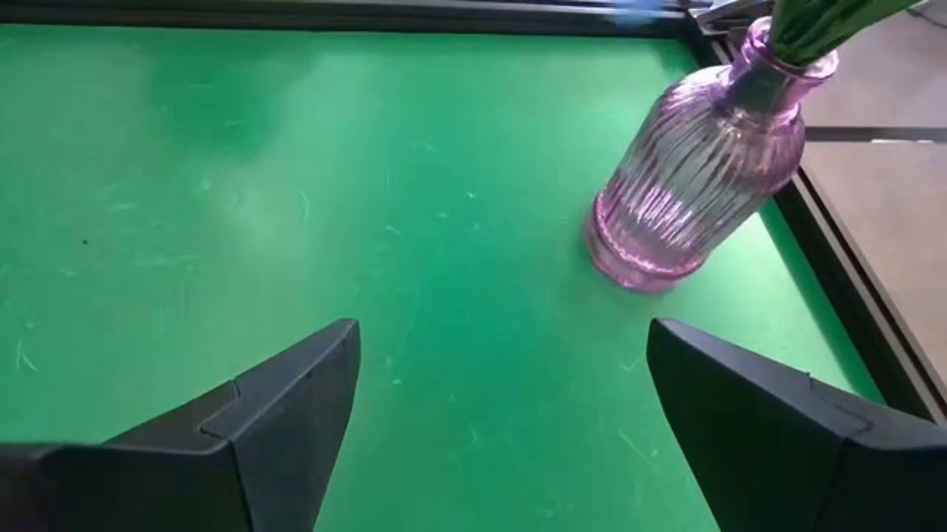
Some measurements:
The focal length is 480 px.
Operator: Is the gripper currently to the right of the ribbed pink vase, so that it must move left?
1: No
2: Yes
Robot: 1
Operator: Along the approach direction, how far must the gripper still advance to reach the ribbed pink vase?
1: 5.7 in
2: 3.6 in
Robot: 2
